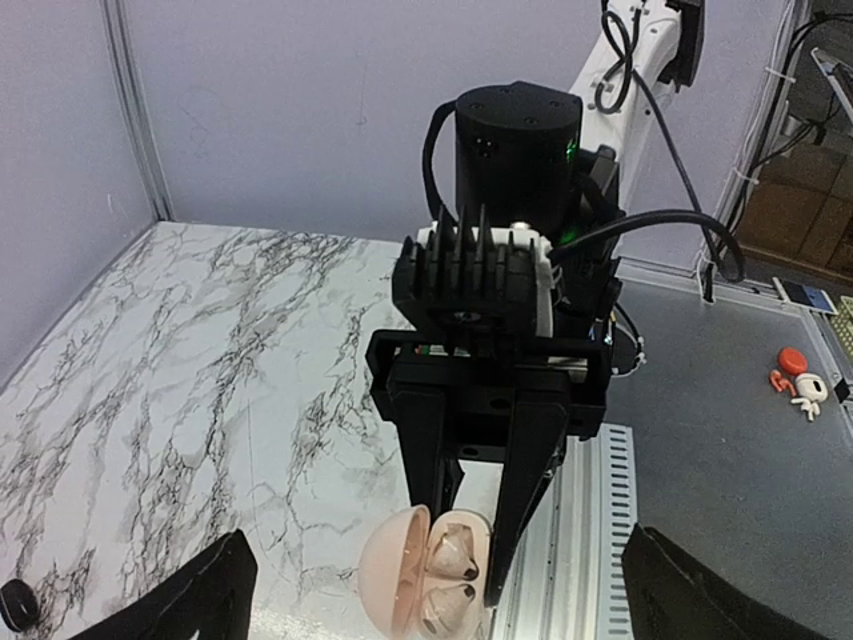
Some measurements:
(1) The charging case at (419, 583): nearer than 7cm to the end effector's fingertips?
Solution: Yes.
